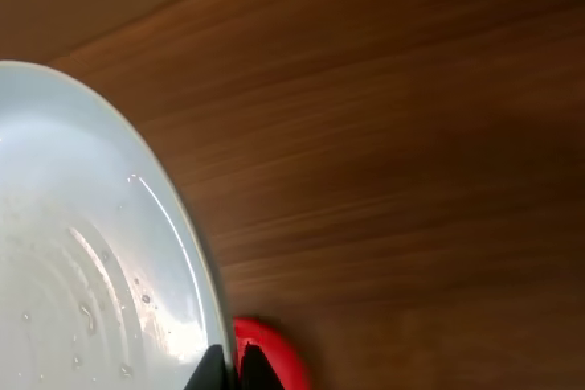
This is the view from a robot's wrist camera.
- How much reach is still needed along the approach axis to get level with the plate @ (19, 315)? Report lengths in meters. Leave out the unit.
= 0.041
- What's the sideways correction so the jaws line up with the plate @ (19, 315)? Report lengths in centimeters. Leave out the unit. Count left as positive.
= 7.1
